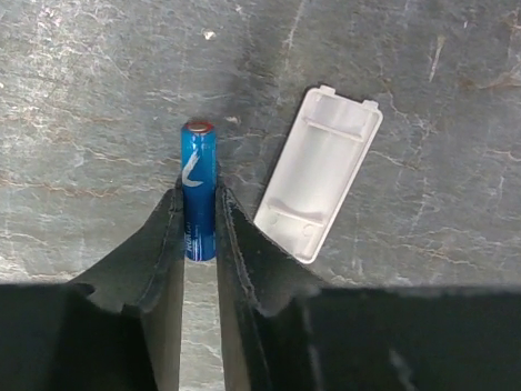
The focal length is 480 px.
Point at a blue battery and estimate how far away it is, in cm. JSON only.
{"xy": [198, 136], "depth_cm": 13.7}
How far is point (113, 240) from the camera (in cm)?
16.0
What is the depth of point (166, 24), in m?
0.136
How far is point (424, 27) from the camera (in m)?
0.134
